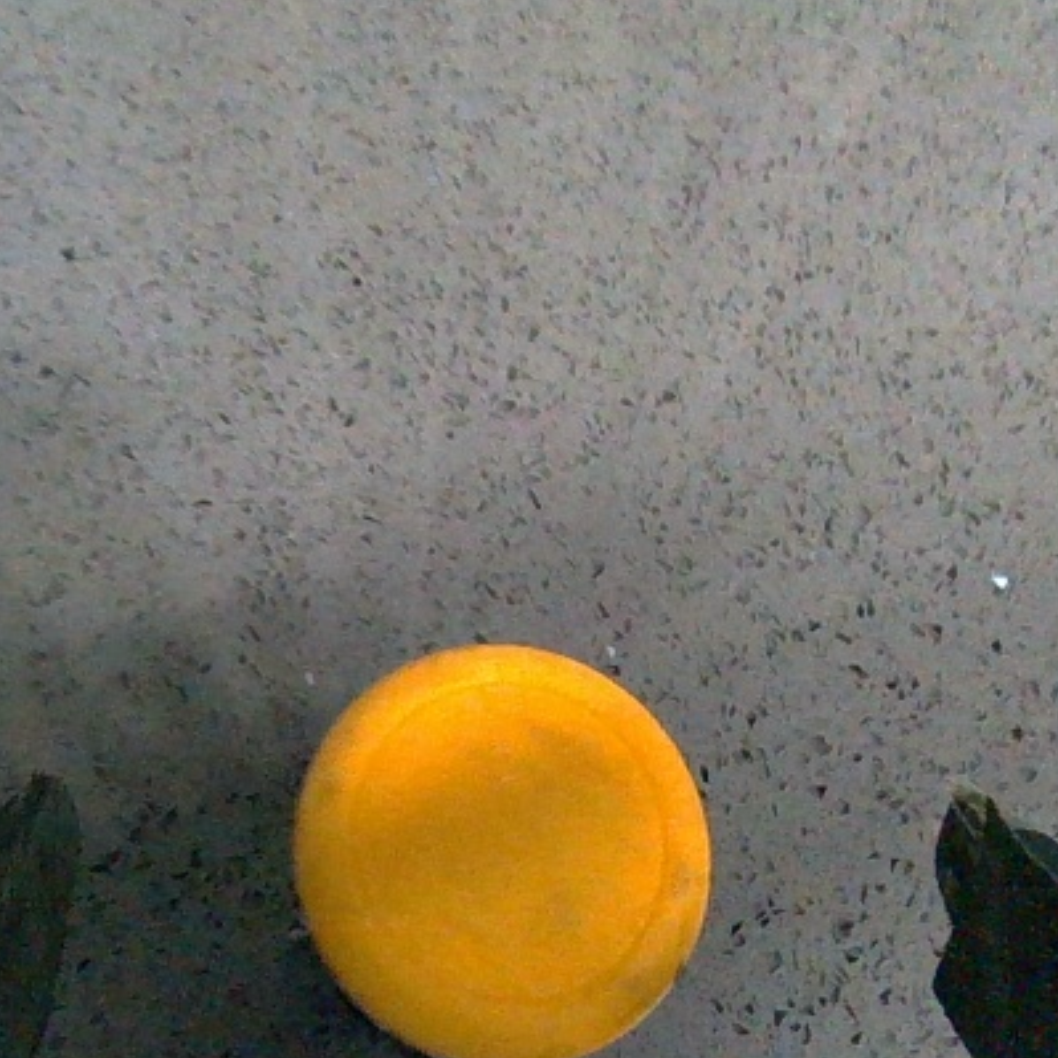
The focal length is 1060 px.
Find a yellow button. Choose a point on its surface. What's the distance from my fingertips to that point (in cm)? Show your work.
Where the fingertips would meet: at (494, 819), depth ≈ 10.2 cm
Yellow button: at (502, 855), depth ≈ 9.0 cm
Forward = object depth - fingertip depth = 9.0 - 10.2 = -1.2 cm
Right of the fingertips ≈ 0.0 cm
Down from the fingertips ≈ 0.1 cm
Total distance = √(forward² + right² + down²) = √((-1.2)² + 0.0² + 0.1²) = 1.2 cm
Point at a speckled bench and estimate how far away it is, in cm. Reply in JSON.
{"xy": [351, 263], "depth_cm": 21.1}
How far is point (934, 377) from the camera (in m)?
0.207
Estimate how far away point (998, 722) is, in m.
0.178
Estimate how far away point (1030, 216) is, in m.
0.227
